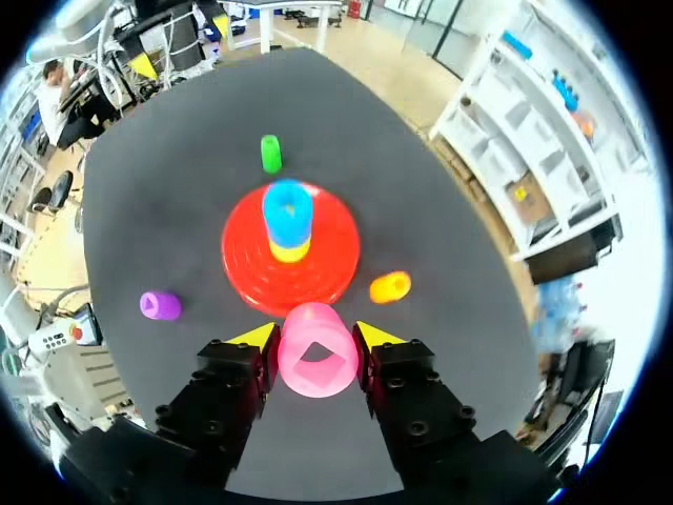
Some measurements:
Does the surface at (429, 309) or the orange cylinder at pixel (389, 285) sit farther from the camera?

The surface at (429, 309).

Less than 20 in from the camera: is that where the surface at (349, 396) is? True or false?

True.

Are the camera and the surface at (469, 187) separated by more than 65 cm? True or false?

True.

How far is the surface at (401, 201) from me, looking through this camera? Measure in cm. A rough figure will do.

33 cm.

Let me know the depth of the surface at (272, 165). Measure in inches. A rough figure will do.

12 in.

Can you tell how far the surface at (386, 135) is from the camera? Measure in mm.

366 mm.

